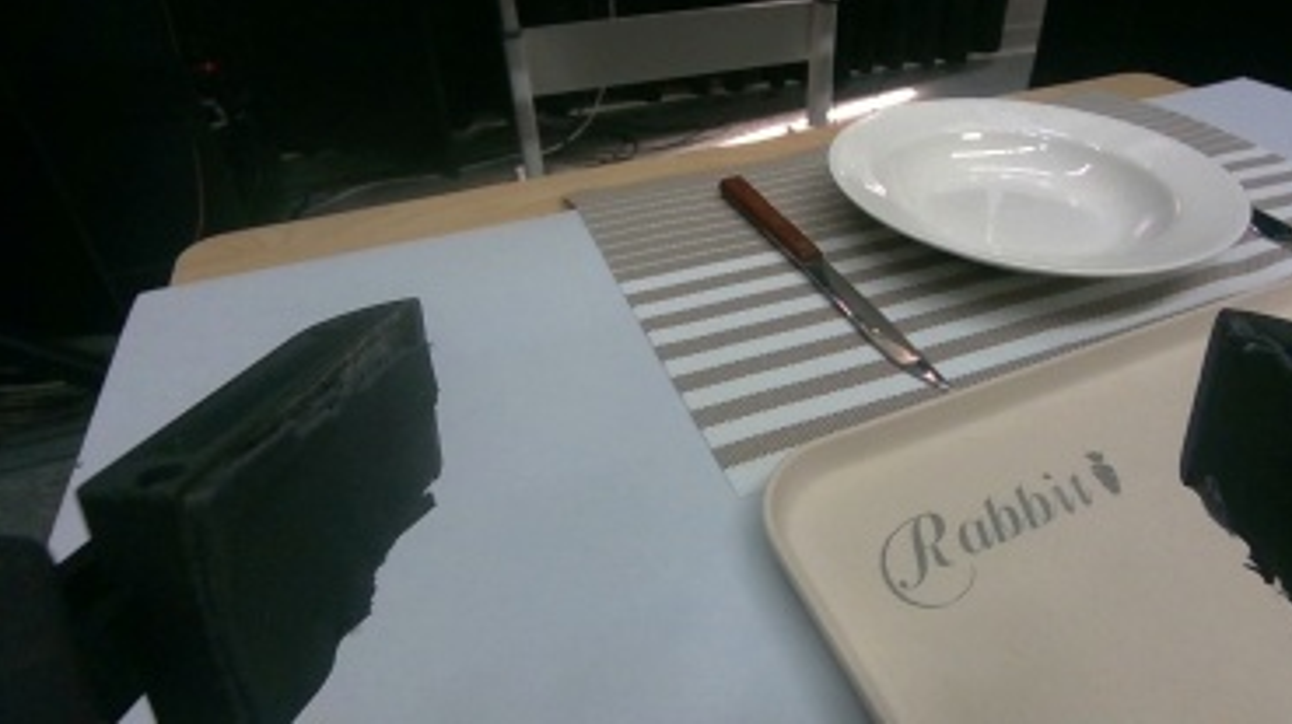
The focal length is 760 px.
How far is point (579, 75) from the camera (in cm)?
175.9
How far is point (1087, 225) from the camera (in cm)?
41.6
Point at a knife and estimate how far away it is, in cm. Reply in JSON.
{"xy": [747, 201], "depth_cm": 43.2}
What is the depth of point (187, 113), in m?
1.181
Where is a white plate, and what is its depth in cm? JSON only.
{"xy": [1041, 190], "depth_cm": 44.9}
